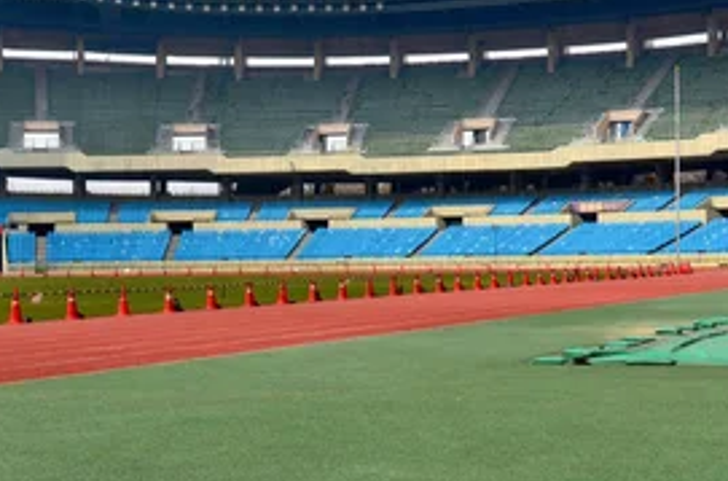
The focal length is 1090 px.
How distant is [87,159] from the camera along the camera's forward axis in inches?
2880

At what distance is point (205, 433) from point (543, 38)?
74906mm

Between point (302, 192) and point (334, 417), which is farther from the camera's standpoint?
point (302, 192)

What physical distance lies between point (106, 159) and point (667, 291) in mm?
51716

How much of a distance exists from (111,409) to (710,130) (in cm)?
6127

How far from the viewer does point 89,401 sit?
872 centimetres

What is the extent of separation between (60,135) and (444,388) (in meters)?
69.4

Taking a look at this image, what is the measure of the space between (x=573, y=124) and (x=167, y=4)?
28298mm

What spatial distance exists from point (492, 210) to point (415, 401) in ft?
205

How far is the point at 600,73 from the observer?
7559 centimetres

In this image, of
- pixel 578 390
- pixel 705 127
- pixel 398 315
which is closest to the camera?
pixel 578 390

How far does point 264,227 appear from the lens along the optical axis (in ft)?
236

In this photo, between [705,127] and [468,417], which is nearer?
[468,417]

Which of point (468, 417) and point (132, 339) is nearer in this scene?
point (468, 417)

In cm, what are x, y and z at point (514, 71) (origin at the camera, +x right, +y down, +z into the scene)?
(1068, -1202, 7867)

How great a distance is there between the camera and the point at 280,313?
72.8ft

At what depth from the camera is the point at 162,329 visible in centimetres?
1790

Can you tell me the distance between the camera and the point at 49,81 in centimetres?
7883

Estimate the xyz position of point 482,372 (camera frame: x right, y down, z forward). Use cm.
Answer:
(113, 126, 1044)

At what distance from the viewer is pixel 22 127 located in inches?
2926

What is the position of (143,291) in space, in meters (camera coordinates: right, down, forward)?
(-7.30, 1.70, 35.84)

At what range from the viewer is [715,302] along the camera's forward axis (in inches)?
890

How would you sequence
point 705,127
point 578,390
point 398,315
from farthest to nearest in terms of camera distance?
point 705,127
point 398,315
point 578,390
